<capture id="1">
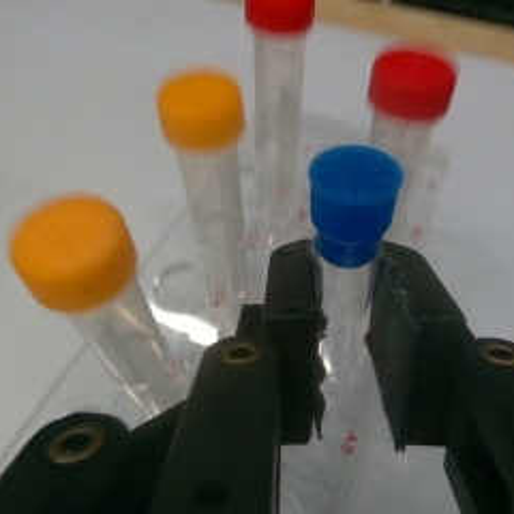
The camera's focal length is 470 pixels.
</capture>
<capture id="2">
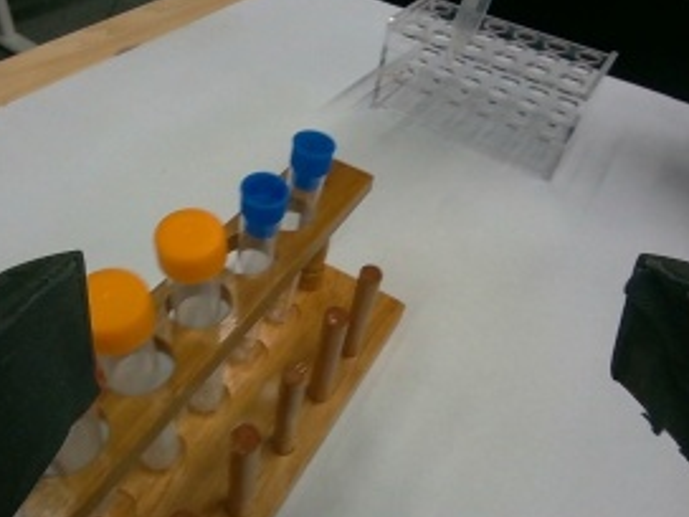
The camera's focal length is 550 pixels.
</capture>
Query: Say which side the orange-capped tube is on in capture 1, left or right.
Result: left
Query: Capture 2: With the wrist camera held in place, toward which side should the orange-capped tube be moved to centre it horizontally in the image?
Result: right
